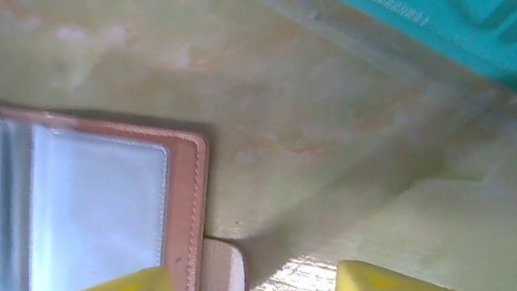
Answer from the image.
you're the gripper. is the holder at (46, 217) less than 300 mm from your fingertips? yes
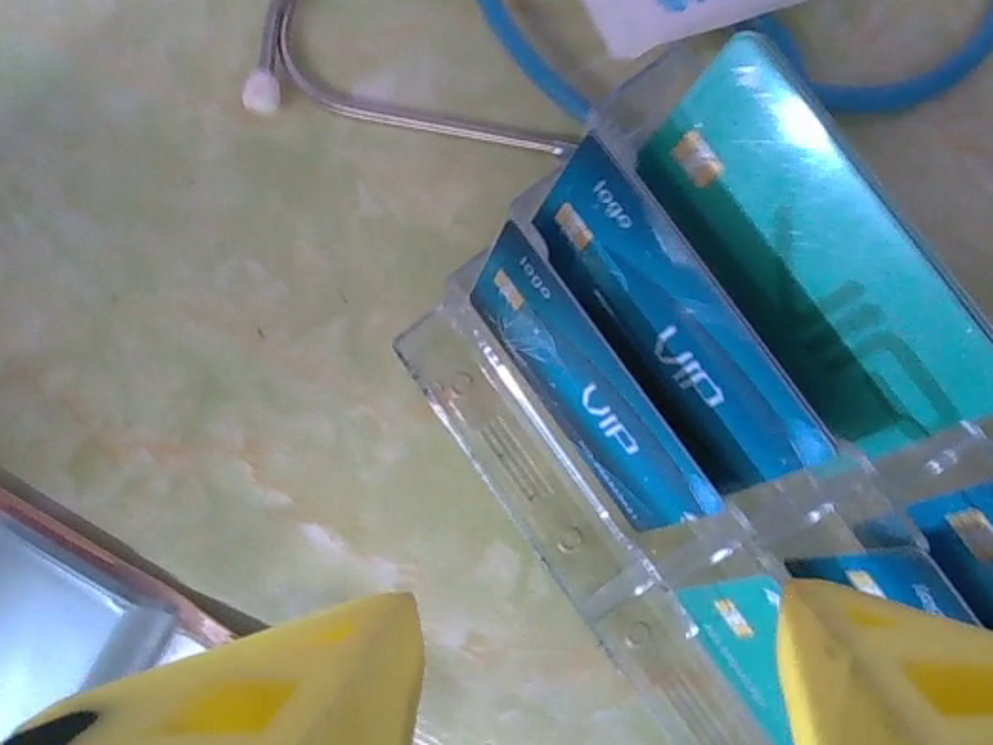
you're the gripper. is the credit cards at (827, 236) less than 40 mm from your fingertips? no
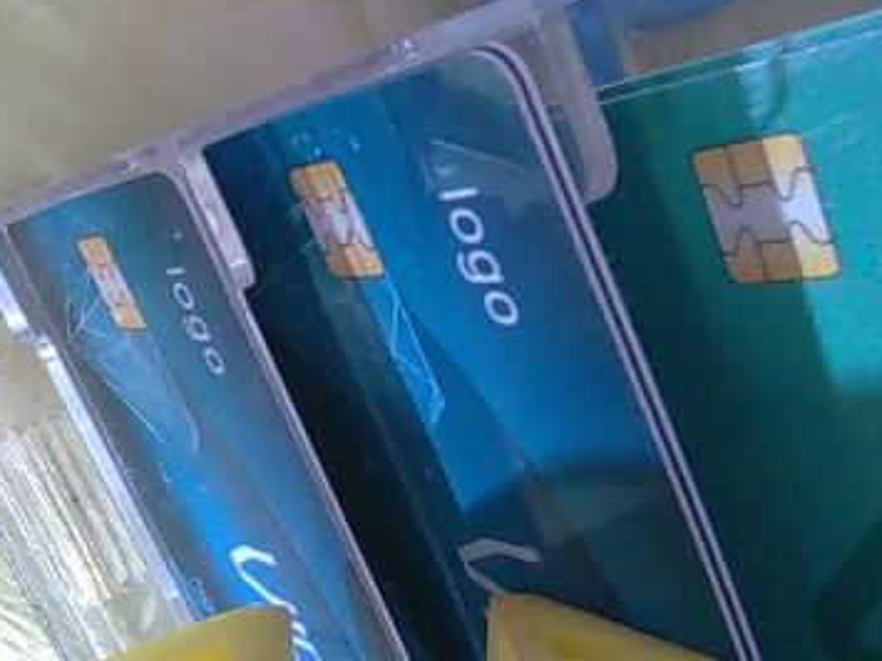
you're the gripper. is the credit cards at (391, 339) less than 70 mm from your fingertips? yes
